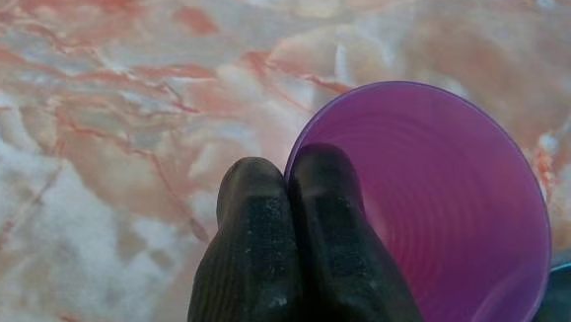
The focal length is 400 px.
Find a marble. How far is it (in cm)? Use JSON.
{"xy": [129, 51], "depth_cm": 22.3}
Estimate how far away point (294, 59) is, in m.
0.237
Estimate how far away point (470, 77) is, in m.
0.250
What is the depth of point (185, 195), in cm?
18.8
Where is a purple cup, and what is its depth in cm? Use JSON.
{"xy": [456, 207], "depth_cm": 13.2}
